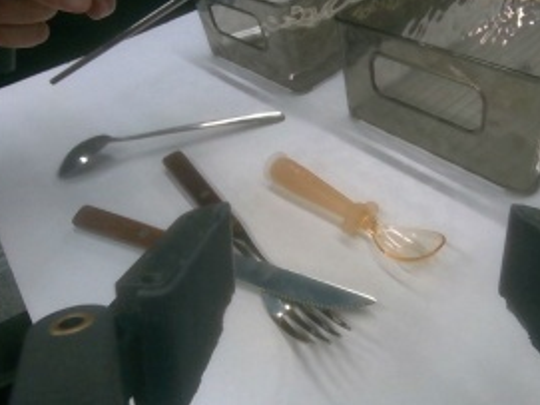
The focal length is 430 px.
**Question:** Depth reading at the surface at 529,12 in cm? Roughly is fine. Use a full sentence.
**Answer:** In camera coordinates, the surface at 529,12 has a depth of 39cm.

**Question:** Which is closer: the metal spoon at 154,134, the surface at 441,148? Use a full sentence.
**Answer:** Of the metal spoon at 154,134 and the surface at 441,148, the lower depth value goes to the surface at 441,148.

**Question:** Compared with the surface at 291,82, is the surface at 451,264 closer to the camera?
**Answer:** Yep

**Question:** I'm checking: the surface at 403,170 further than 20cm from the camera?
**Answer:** Yep

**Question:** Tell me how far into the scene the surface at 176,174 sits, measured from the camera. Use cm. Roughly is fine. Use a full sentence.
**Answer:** The camera sees the surface at 176,174 at a depth of 31cm.

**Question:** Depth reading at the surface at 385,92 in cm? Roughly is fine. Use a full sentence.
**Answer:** The distance from the camera to the surface at 385,92 is 29cm.

